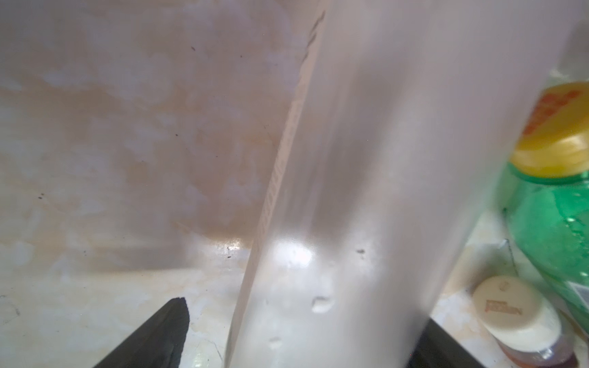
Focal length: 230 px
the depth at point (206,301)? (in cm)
About 12.0 centimetres

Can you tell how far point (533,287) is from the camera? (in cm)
About 12.7 centimetres

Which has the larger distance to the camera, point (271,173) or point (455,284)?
Point (455,284)

